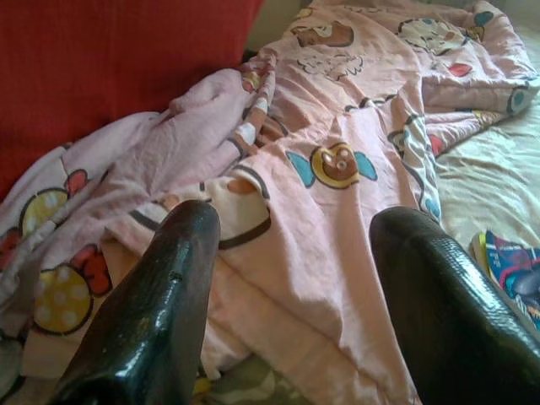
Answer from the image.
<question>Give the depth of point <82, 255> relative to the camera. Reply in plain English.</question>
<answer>In this image, the depth of point <82, 255> is roughly 33.7 centimetres.</answer>
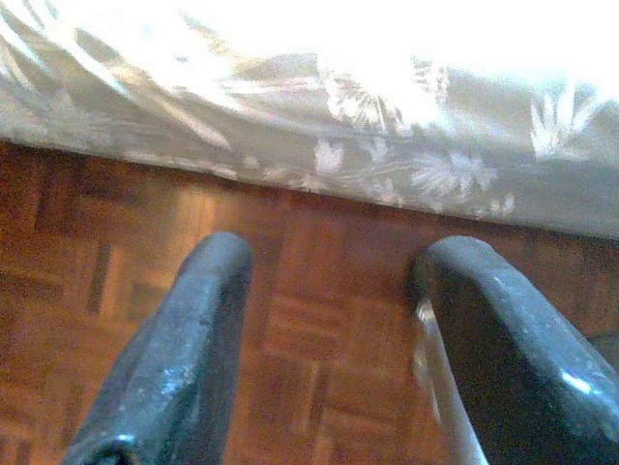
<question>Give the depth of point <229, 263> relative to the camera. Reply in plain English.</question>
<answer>In this image, the depth of point <229, 263> is roughly 8.1 centimetres.</answer>
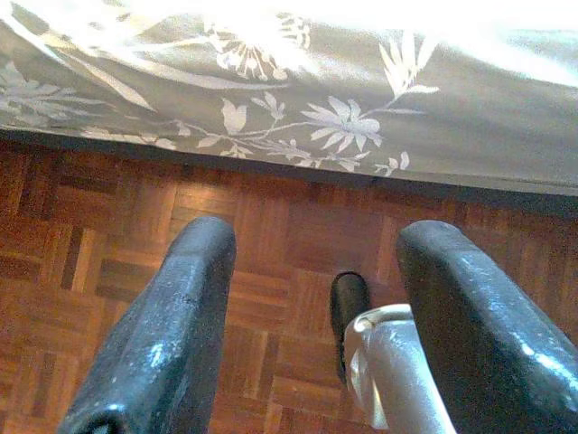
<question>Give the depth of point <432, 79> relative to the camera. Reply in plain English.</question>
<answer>In this image, the depth of point <432, 79> is roughly 28.6 centimetres.</answer>
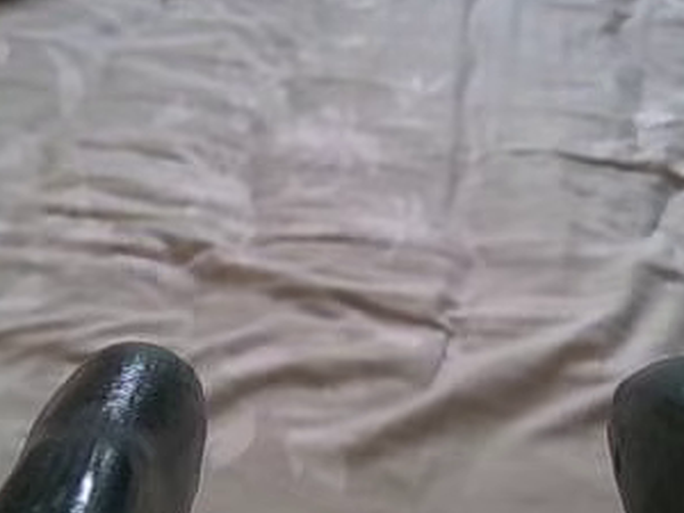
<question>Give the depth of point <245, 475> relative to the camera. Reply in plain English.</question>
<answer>In this image, the depth of point <245, 475> is roughly 41.0 centimetres.</answer>
